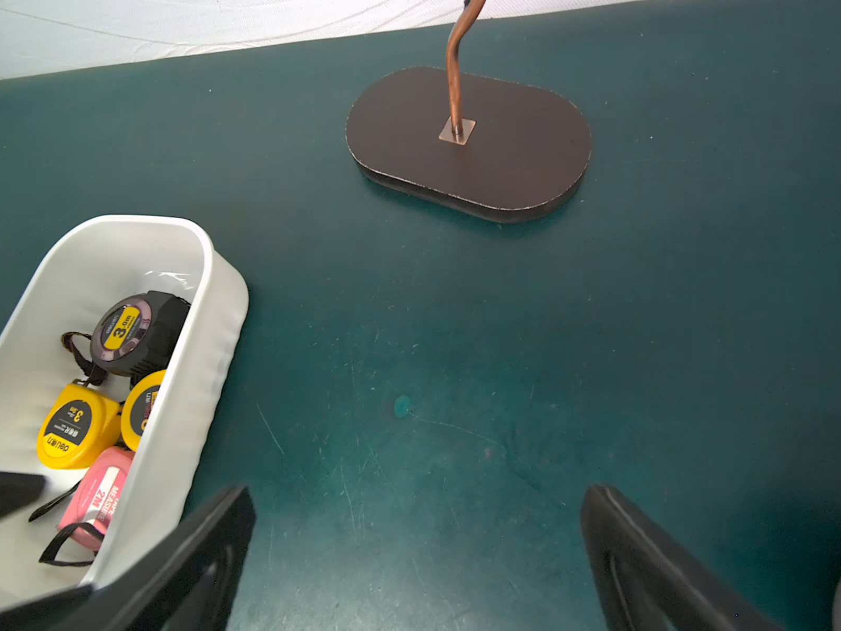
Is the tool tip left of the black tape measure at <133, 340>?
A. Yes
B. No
B.
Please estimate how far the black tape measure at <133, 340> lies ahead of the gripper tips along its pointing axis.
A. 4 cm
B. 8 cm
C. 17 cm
C.
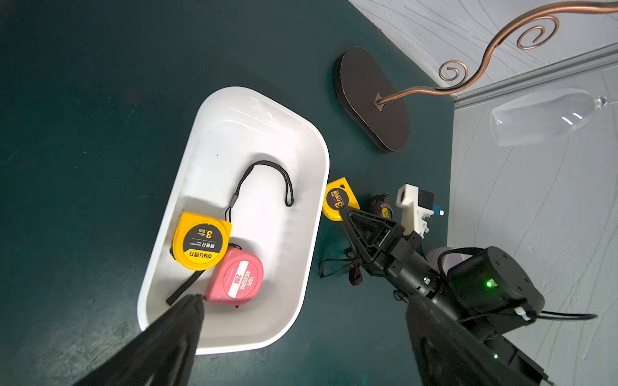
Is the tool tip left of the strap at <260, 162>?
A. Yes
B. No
B.
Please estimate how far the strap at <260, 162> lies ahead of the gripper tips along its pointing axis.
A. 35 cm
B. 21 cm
B.
